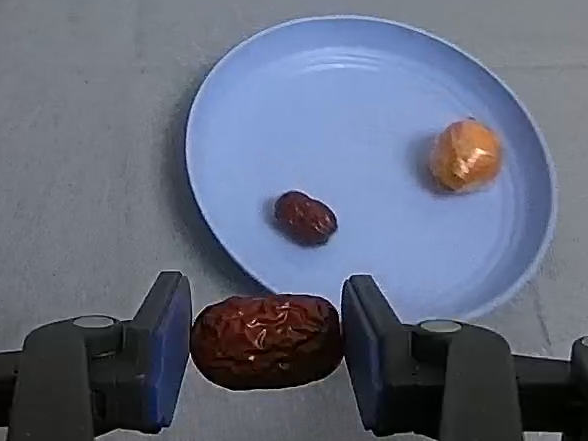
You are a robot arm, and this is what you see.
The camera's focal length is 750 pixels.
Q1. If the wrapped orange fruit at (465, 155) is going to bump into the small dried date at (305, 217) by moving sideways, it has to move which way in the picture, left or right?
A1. Left

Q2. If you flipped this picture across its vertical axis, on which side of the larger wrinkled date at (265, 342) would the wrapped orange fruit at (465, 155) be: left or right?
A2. Left

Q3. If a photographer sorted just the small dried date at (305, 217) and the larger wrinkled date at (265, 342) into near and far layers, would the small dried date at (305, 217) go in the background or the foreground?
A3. The background

